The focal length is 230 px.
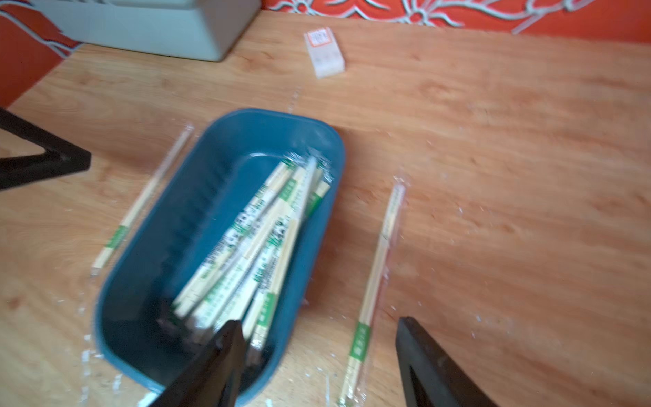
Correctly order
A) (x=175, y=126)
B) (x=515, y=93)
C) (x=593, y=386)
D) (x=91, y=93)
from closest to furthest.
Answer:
1. (x=593, y=386)
2. (x=515, y=93)
3. (x=175, y=126)
4. (x=91, y=93)

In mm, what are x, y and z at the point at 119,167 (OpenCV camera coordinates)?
(-304, -50, 333)

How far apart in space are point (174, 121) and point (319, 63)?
250 millimetres

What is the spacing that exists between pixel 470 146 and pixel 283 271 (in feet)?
0.879

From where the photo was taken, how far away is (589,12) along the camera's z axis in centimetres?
35.3

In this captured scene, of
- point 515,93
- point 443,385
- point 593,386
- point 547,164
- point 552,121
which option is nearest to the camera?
point 443,385

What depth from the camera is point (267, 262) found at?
243 mm

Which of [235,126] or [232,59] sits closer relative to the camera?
[235,126]

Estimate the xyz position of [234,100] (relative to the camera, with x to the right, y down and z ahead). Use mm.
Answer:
(-150, -158, 374)

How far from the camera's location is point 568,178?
10.47 inches

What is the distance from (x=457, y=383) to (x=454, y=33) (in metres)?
0.493

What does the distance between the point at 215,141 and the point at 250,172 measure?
54 mm

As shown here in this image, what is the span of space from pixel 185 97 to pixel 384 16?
395 millimetres

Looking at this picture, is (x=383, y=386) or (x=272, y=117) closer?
(x=383, y=386)

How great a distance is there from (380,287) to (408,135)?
0.619ft

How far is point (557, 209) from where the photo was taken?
252mm

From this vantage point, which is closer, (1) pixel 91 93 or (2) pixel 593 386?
(2) pixel 593 386

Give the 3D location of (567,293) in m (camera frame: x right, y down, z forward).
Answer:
(0.221, 0.076, 0.219)

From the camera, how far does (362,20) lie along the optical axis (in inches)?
17.25

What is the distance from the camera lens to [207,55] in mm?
411

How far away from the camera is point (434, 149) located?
0.299 meters

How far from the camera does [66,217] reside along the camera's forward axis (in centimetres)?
30.4

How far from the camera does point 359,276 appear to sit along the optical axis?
24.1 centimetres
